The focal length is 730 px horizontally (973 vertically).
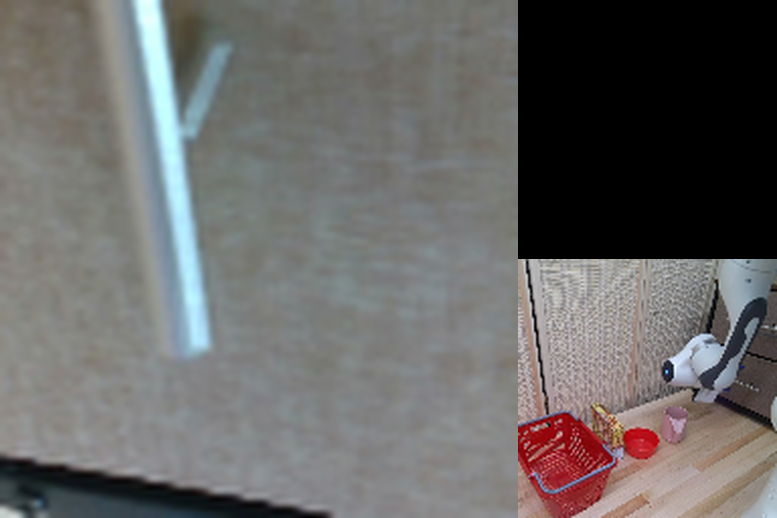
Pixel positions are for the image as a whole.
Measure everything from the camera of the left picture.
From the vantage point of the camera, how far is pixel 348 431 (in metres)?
0.194

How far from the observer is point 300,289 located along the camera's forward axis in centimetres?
17.1

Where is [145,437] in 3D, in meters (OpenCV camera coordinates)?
(-0.033, 0.039, 0.214)

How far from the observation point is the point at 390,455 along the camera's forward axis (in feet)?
0.641

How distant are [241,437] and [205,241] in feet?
0.178

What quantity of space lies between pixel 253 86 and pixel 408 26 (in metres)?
0.031

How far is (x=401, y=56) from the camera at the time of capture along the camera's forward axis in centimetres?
13.5

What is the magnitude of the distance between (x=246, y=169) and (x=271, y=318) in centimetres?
3.4

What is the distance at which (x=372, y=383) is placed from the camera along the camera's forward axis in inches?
7.19

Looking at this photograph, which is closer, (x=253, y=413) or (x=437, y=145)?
(x=437, y=145)

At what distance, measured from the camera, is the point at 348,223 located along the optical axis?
0.158 metres

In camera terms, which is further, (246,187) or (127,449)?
(127,449)

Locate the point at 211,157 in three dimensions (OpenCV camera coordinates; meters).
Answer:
(-0.010, -0.016, 0.156)

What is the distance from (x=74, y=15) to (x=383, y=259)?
0.247 feet

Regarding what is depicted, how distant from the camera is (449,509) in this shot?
0.201 meters

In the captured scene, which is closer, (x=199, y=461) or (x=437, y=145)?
(x=437, y=145)

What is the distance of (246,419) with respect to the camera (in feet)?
0.657
